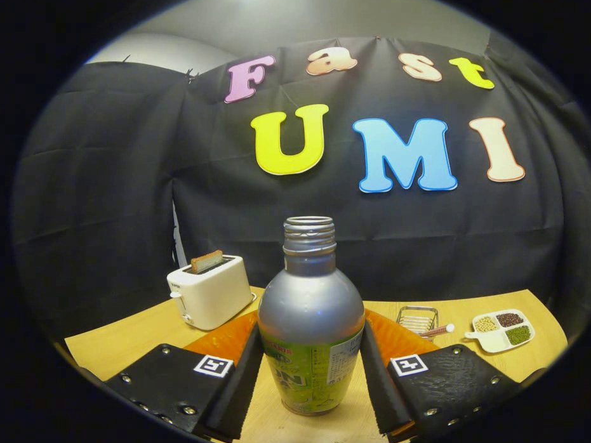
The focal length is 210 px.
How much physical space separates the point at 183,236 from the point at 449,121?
135.2 cm

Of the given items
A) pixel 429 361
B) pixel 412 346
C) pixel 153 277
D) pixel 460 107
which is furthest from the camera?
pixel 153 277

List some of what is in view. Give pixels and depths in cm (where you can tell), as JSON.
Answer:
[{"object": "white divided dish", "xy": [498, 330]}, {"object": "bottle", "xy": [310, 322], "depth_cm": 8.9}, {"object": "light wooden table", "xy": [119, 344]}, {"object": "white toaster", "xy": [209, 298], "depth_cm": 42.8}, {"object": "small wire rack", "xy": [416, 318]}]

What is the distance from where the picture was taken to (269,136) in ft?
2.554

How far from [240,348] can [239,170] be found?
84.4 cm

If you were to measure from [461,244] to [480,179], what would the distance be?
0.269 meters

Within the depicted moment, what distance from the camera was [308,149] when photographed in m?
0.720

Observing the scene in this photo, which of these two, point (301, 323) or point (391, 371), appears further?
point (301, 323)

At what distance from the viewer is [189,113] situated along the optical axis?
96.1cm

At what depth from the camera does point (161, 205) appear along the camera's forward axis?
0.944 metres

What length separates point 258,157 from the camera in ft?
2.630

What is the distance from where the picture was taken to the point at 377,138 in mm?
621

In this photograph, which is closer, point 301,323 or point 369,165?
point 301,323

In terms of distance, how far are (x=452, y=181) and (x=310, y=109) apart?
0.603 m

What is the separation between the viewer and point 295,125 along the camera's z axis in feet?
2.420

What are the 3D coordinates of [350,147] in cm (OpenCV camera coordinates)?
(18.5, -29.5, 66.0)

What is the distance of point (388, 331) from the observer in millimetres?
97

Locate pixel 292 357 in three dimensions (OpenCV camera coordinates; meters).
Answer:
(-0.004, 0.084, 0.090)
